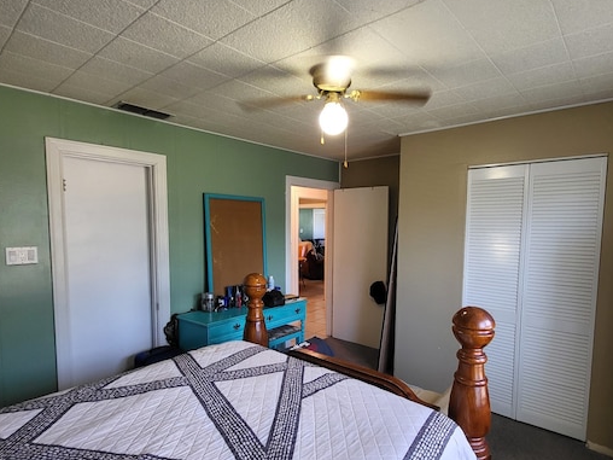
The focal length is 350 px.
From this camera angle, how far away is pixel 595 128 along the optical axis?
222cm

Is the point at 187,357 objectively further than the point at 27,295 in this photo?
No

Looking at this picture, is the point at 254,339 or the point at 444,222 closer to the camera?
the point at 254,339

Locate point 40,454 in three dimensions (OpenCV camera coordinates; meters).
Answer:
(-0.79, 0.67, 1.06)

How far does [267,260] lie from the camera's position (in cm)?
366

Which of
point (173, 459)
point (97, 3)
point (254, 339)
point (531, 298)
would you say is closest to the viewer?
point (173, 459)

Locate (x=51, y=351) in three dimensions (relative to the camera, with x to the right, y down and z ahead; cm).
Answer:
(-167, 81, 237)

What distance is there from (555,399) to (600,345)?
1.68ft

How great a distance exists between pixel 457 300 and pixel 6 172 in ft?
10.6

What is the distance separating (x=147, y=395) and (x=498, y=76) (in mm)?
2313

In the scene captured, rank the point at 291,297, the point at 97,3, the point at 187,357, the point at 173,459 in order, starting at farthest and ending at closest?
the point at 291,297, the point at 187,357, the point at 97,3, the point at 173,459

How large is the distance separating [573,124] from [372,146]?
1.80m

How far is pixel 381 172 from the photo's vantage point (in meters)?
4.16

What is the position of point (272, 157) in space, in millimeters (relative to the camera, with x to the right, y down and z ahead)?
(-343, -745, 3740)

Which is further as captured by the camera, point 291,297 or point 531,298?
point 291,297

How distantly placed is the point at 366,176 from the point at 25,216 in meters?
3.25

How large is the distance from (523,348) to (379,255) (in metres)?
1.84

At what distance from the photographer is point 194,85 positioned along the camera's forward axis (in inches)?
85.8

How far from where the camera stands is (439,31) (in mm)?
1487

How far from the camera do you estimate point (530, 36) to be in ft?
4.92

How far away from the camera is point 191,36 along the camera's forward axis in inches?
64.3

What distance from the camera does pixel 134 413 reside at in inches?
49.1

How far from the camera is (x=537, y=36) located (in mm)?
1497
